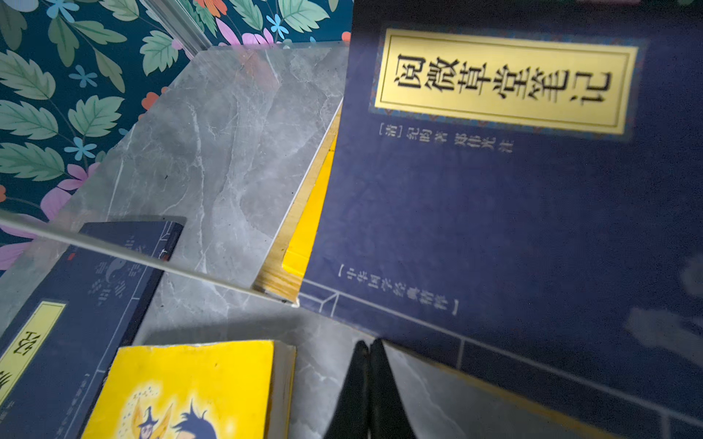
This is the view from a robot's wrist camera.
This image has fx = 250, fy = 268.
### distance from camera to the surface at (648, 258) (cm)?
7.4 cm

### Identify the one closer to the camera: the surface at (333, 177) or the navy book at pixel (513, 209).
The navy book at pixel (513, 209)

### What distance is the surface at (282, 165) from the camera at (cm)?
23.7 cm

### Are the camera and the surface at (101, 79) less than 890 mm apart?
Yes

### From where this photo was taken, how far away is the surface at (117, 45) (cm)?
40.1 cm

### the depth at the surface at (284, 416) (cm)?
13.6 cm

